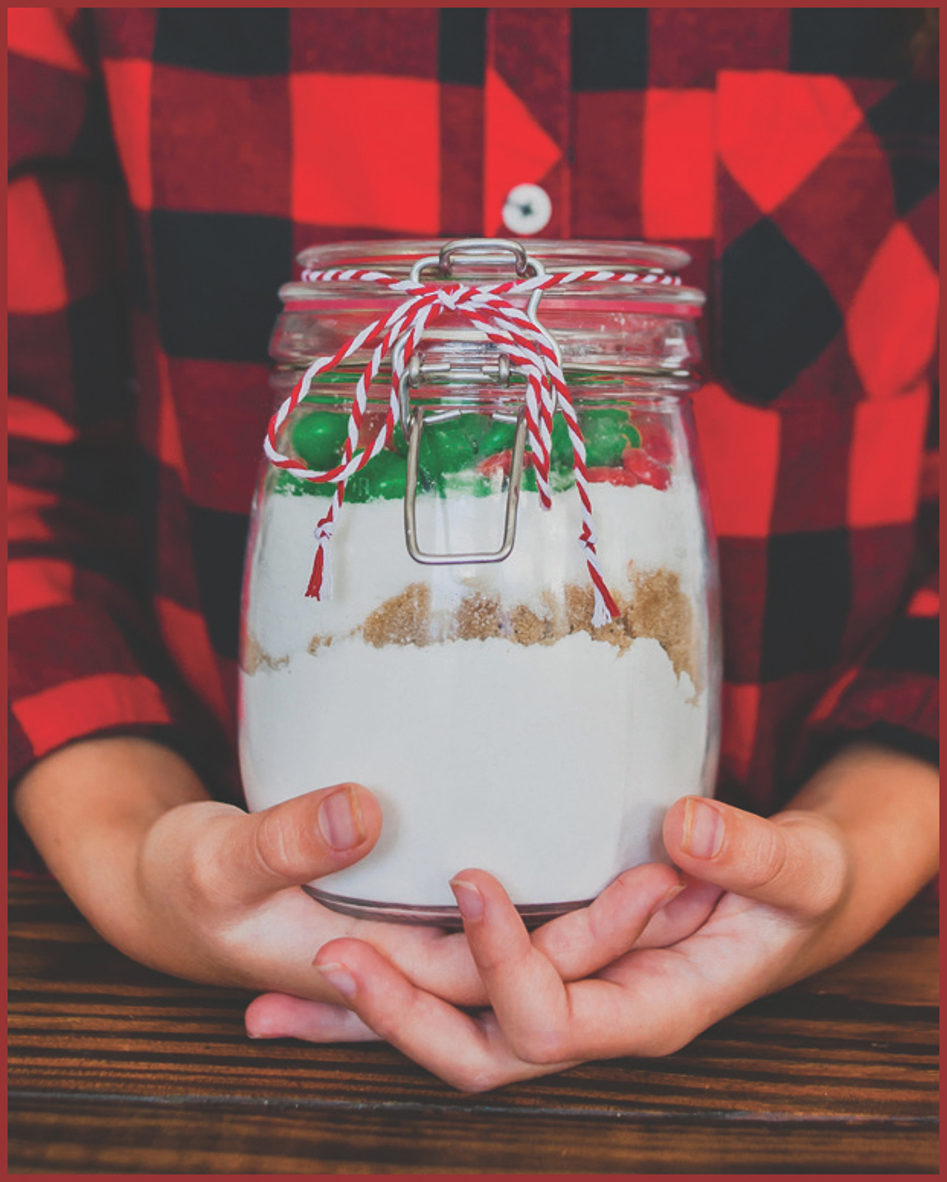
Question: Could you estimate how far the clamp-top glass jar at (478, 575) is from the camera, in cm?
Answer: 39.5cm.

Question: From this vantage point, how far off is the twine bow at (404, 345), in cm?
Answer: 39.3cm.

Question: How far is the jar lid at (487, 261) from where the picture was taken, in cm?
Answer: 41.1cm.

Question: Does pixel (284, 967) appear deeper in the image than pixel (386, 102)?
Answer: No.

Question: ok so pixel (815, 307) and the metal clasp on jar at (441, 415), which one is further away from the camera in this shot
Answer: Pixel (815, 307).

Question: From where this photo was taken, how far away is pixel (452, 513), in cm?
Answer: 39.5cm.

